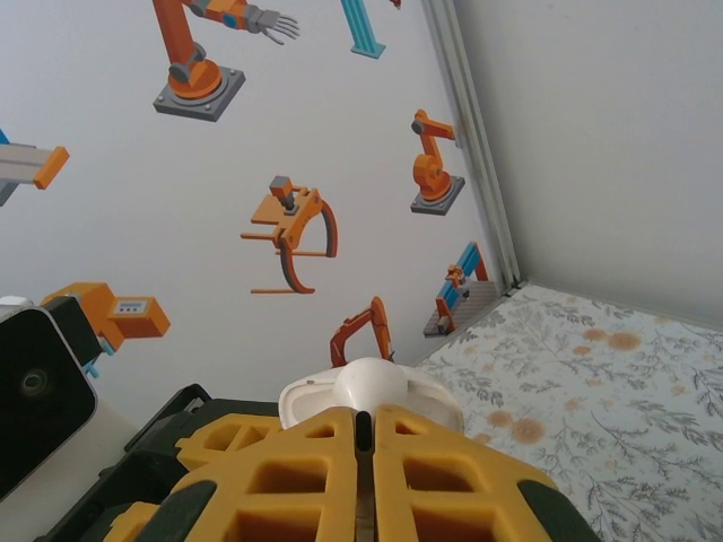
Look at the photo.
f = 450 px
**Depth of the surface at 363,377 from the viewer? A rough figure will do. Spell it out.**
Ten centimetres

**Not the pixel distance, the real one: how far is the surface at 512,282 from the surface at 618,218? A rough figure will do. Spell it out.**
Twenty-six centimetres

**how far past the surface at 658,409 is the surface at 267,332, depth-wise
A rough figure will do. Spell it out.**
Eighteen centimetres

**Find the depth of the surface at 442,324. A rough figure will do. Spell it out.**
Eighty-six centimetres

**Which is nearest the camera out of the surface at 586,90 and the surface at 512,282?**
The surface at 586,90

